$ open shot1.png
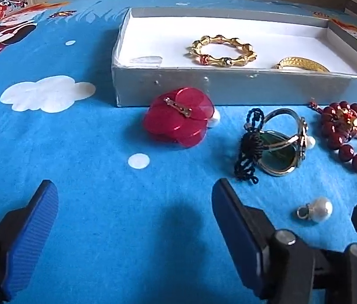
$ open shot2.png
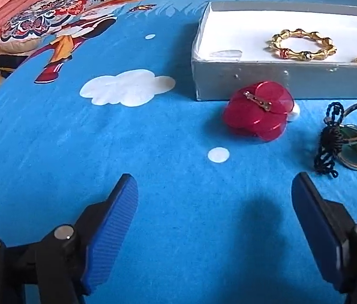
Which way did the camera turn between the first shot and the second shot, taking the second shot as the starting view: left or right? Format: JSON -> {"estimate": "right"}
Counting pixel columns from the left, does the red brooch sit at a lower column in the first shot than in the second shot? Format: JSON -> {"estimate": "yes"}
